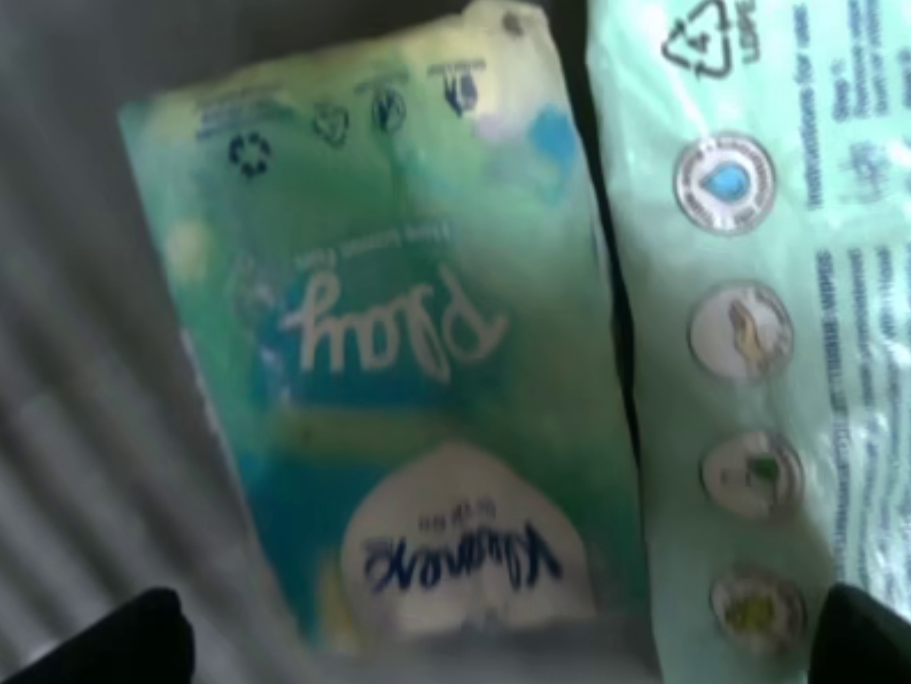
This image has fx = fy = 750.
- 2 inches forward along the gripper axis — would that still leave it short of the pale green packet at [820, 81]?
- No
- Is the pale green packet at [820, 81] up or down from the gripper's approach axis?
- Up
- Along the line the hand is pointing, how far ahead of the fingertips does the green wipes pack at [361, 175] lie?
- Approx. 17 millimeters
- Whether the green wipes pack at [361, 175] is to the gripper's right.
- No
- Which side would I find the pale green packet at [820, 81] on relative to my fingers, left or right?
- Right
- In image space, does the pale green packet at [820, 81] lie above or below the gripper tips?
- Above
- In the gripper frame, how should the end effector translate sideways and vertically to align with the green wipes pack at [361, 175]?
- 11 millimeters to the left, then 54 millimeters up
